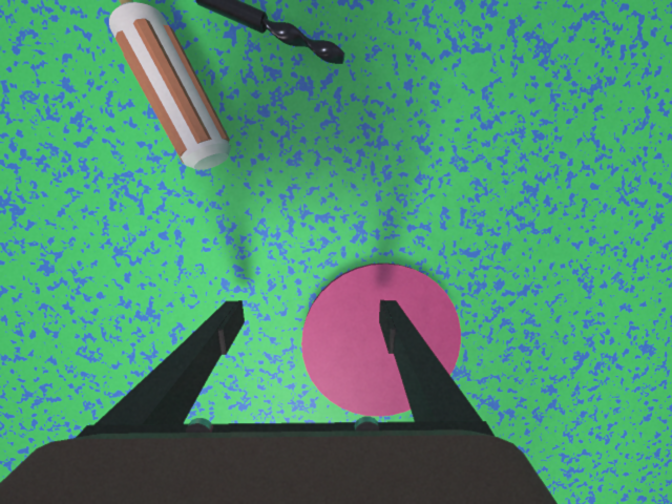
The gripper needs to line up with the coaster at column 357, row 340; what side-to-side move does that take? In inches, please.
0.9 inches right

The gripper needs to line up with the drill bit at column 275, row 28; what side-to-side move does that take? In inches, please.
0.6 inches left

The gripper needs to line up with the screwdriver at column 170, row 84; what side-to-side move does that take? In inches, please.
2.1 inches left

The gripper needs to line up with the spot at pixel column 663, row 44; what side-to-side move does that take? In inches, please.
7.1 inches right

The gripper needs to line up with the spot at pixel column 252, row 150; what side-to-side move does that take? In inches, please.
1.2 inches left

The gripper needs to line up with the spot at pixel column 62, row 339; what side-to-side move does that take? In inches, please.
5.3 inches left

